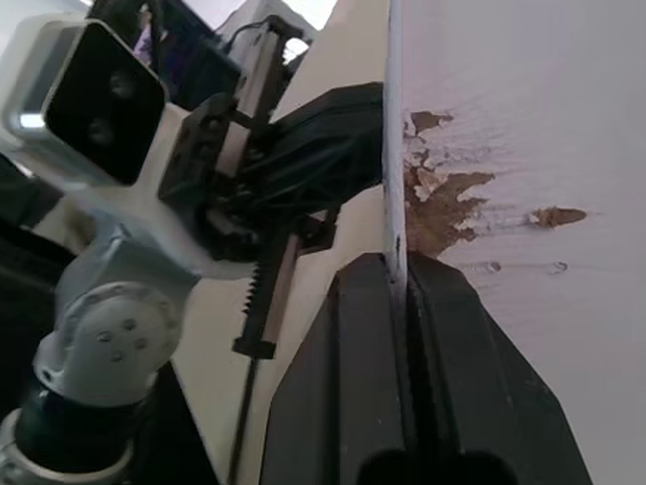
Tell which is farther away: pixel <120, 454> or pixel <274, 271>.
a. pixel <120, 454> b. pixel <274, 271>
a
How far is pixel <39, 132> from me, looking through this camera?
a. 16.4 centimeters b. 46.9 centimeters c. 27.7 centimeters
a
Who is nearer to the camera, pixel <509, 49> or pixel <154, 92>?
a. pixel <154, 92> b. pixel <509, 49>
b
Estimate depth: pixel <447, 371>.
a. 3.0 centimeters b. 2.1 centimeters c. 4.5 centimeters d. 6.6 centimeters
d
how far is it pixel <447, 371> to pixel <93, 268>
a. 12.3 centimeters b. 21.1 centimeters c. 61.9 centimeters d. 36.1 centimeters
b
